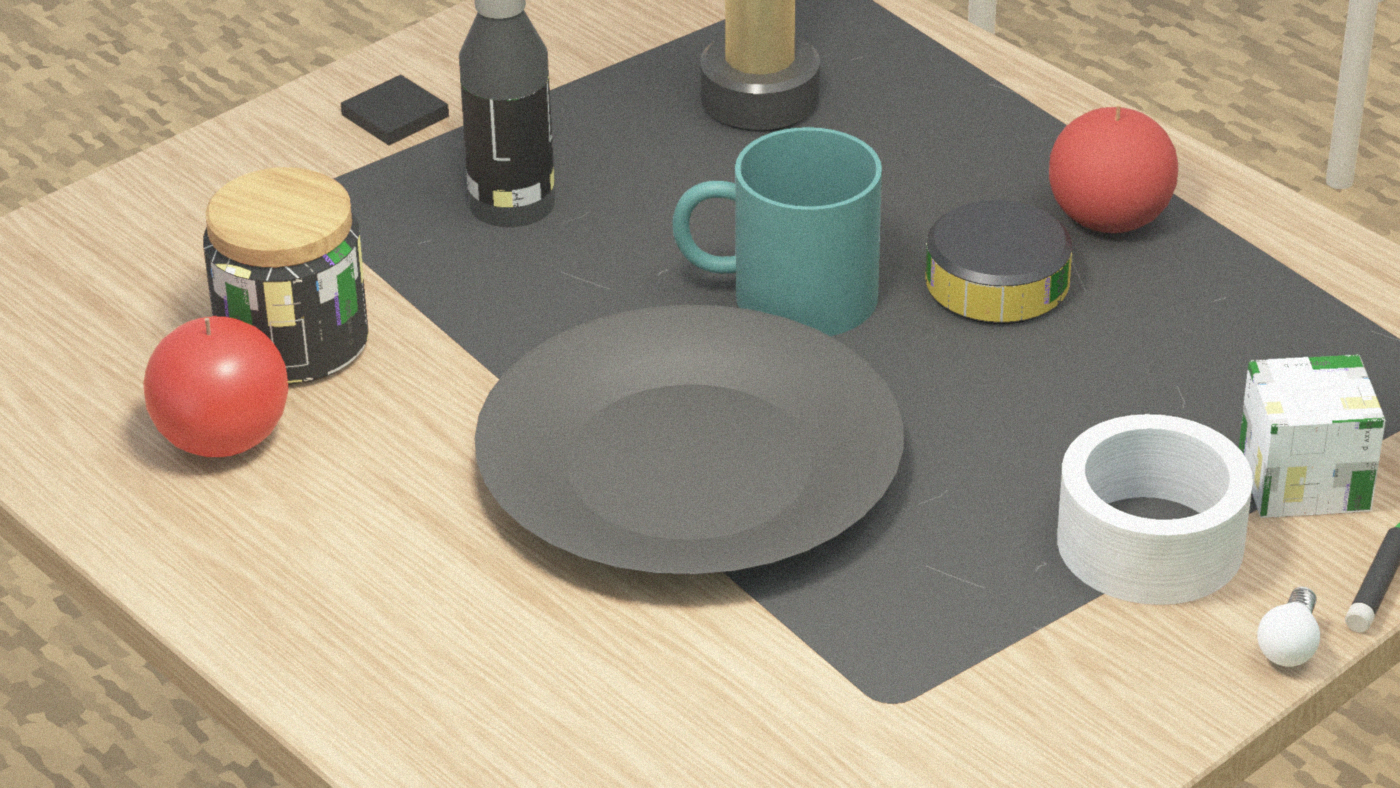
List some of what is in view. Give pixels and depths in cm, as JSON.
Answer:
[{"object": "mug", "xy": [799, 243], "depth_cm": 180.8}, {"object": "bulb", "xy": [1290, 630], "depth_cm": 160.6}]

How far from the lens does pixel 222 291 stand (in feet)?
5.87

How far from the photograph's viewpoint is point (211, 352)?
1.73m

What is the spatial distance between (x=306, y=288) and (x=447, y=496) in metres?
0.14

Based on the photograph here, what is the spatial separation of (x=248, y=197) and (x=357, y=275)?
2.96 inches

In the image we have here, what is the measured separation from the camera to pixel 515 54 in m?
1.87

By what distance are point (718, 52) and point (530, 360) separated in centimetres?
32.3

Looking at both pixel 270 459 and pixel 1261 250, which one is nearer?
pixel 270 459

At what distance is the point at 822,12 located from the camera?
213.4 cm

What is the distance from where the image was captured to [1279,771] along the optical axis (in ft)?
8.57

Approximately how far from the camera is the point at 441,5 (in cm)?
358.0

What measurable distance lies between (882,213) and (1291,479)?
356mm

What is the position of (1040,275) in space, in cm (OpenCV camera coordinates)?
(19.7, -6.8, 184.0)

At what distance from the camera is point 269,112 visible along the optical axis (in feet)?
6.71

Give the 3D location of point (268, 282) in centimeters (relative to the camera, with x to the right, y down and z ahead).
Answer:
(-24.0, -6.2, 176.9)

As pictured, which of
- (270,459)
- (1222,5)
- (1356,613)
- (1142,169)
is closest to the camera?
(1356,613)

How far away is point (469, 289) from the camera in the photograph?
1.89 m

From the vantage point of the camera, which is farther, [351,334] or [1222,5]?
[1222,5]
